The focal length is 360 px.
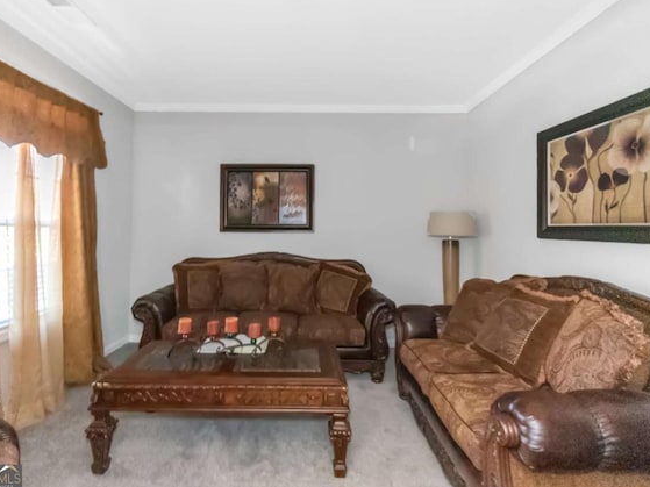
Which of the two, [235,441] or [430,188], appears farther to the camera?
[430,188]

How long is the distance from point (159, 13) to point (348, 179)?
7.48 feet

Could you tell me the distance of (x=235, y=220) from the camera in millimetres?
3949

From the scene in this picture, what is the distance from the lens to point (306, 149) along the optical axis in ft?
13.1

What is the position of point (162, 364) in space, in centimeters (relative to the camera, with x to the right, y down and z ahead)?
(-93, 69, 206)

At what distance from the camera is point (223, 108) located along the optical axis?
3916 mm

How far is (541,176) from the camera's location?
2.74 m

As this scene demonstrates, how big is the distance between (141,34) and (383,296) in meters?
2.77

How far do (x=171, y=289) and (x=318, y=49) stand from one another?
2489 millimetres

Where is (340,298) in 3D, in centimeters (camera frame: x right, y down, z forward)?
(14, 51, 342)

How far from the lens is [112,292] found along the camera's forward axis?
12.0 feet

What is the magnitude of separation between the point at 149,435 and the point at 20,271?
138 cm

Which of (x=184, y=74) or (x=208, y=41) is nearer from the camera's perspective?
(x=208, y=41)

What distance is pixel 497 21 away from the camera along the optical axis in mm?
2414

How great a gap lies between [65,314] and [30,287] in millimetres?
491

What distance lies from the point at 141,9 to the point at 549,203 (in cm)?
307

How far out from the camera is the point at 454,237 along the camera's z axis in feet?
12.2

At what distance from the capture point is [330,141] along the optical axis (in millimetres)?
3984

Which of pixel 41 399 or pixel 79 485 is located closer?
pixel 79 485

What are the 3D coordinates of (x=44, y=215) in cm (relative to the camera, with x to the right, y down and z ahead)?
(-214, -21, 273)

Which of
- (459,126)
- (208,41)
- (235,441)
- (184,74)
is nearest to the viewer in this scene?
(235,441)

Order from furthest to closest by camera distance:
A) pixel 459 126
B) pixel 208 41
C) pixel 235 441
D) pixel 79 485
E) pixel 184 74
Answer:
pixel 459 126
pixel 184 74
pixel 208 41
pixel 235 441
pixel 79 485

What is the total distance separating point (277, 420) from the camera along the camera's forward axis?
7.90ft
